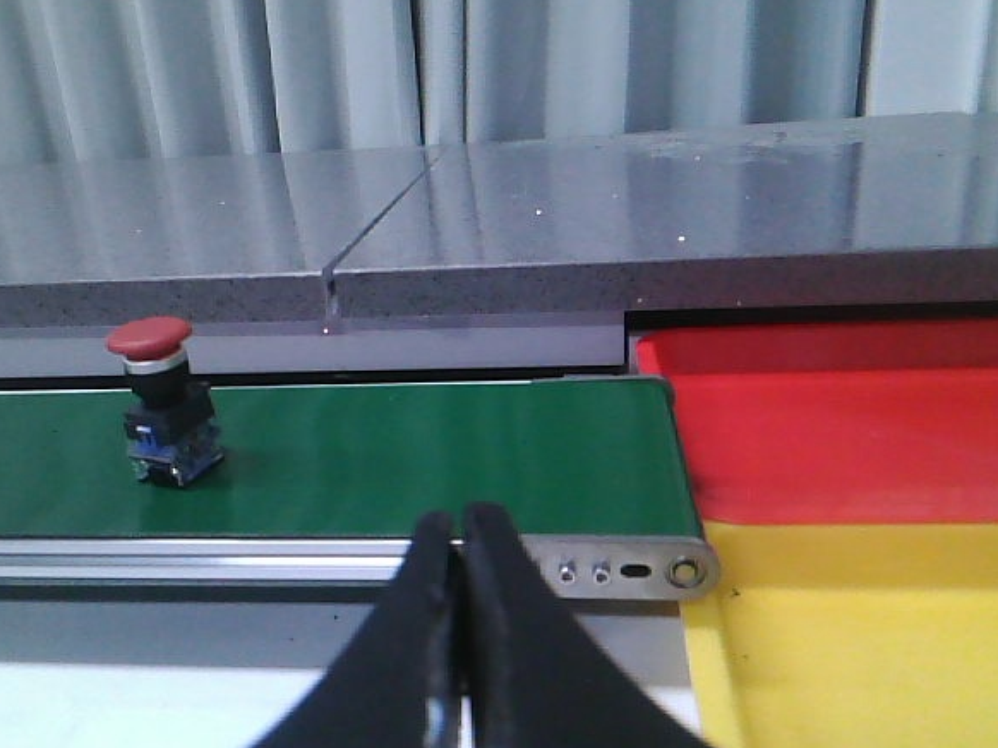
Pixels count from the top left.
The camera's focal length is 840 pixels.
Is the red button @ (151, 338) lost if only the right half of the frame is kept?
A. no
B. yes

B. yes

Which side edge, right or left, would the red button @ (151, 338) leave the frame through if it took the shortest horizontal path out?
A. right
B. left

B. left

